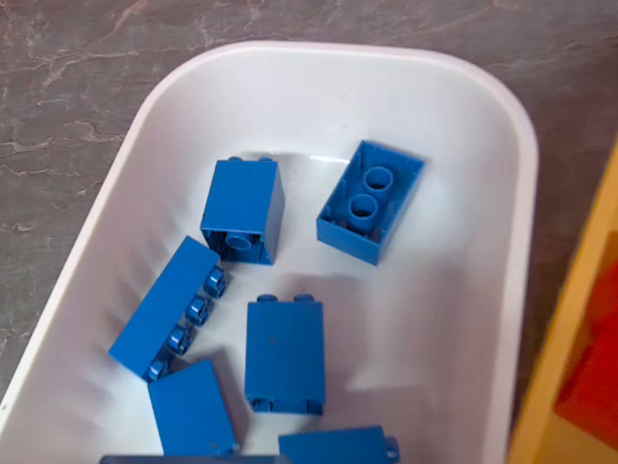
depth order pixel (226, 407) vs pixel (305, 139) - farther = Pixel (305, 139).
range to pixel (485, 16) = 32.3 centimeters.
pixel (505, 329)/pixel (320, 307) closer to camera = Pixel (505, 329).
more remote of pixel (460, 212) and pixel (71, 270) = Pixel (460, 212).
